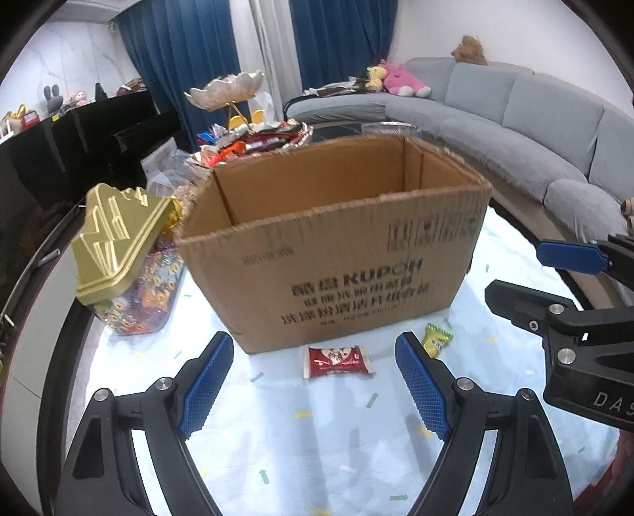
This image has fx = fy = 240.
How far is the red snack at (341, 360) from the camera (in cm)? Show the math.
Actual size ≈ 5.9 cm
Opposite edges: (304, 363), (367, 358)
Apparent size = sqrt((367 - 304)^2 + (363 - 358)^2) = 63 px
Distance = focal length * actual size / apparent size = 240 * 5.9 / 63 = 22.5 cm
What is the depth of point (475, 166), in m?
0.879
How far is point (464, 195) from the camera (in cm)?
13.9
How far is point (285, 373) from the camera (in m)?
0.222
